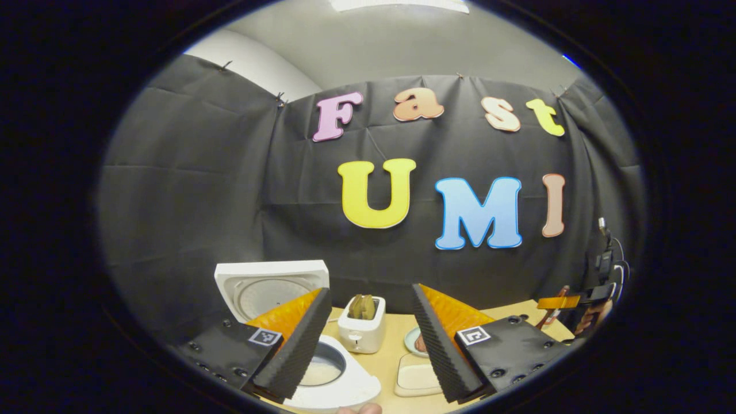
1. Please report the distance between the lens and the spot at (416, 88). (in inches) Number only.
30.1
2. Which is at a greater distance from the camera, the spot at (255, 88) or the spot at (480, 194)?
spot at (255, 88)
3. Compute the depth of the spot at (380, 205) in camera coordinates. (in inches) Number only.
30.5
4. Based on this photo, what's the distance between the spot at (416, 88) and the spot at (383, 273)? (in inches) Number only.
42.4
